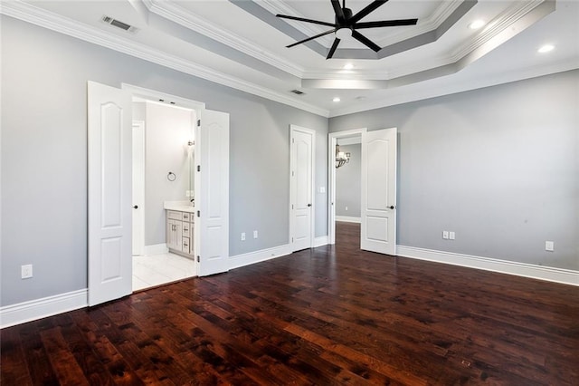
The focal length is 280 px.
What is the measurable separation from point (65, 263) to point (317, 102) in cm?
483

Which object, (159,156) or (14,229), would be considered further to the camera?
(159,156)

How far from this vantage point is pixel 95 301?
305 centimetres

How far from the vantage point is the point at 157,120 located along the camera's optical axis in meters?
5.52

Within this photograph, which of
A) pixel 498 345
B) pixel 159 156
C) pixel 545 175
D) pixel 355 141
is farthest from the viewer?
pixel 355 141

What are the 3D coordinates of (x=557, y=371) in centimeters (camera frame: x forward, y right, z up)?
(199, 193, -128)

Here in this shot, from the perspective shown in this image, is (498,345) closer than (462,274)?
Yes

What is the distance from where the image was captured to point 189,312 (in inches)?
115

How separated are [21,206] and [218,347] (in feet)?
7.72

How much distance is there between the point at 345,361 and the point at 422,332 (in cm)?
90

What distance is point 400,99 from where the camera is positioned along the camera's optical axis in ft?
17.4

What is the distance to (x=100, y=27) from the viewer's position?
2.99 m

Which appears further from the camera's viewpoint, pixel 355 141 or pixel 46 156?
pixel 355 141

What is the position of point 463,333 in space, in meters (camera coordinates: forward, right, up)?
(2.51, 1.58, -1.28)

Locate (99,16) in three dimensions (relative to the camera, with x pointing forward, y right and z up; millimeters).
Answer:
(2807, -1931, 1784)

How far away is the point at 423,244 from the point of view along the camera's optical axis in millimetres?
5129

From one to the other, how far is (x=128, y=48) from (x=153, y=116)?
2.29 m

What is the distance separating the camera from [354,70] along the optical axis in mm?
4766

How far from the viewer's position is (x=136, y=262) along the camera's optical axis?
191 inches

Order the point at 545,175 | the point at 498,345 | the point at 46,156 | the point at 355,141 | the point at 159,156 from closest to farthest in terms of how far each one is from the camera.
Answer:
the point at 498,345, the point at 46,156, the point at 545,175, the point at 159,156, the point at 355,141

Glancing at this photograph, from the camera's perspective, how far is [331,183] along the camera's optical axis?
6531 millimetres

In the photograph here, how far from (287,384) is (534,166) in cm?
457

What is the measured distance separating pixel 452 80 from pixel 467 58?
60 cm
